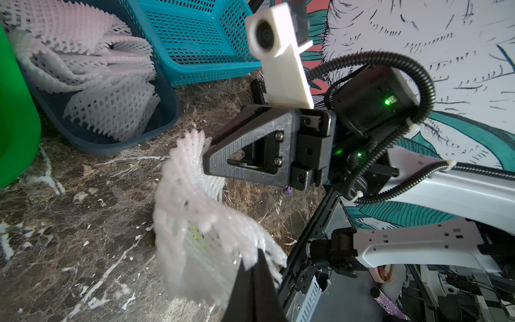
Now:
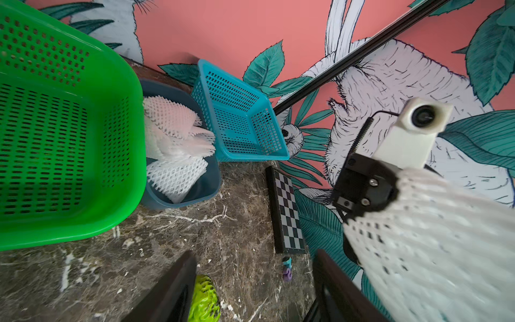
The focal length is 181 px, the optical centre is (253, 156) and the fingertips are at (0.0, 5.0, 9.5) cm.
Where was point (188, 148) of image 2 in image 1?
[106, 68]
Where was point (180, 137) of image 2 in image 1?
[83, 52]
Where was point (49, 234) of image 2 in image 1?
out of view
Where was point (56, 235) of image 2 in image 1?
out of view
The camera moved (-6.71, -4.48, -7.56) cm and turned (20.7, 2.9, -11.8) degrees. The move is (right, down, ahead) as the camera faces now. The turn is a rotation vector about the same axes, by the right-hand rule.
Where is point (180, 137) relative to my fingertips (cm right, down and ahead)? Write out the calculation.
In image 1: (83, 52)
Lens distortion: small
Without the rotation = (83, 52) rotated by (-20.7, -2.9, 11.8) degrees = (109, 96)
Disparity in x = 109 - 180 = -71 px
Pixels from centre = 109 - 253 = -144 px
Depth = (focal length * move right - pixels from centre * move ahead) / disparity = (181 * (-6.71) - (-144) * (-7.56)) / (-71) = (-1214.51 - 1088.64) / (-71) = -2303.15 / (-71) = 32.4 cm
Right of the camera: about -13.0 cm
Down from the camera: about -3.2 cm
From the fingertips = (right, down, depth) - fingertips = (-13.0, -3.2, 32.4) - (0.0, 5.0, 9.5) = (-13.0, -8.2, 22.9) cm
Between the fingers? no
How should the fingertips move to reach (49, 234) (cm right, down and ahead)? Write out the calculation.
In image 1: out of view, so can't triangulate
Depth: about 16.5 cm
Right of the camera: about -18.6 cm
Down from the camera: about 6.7 cm
From the fingertips = (right, down, depth) - fingertips = (-18.6, 6.7, 16.5) - (0.0, 5.0, 9.5) = (-18.6, 1.7, 7.0) cm
Between the fingers? no
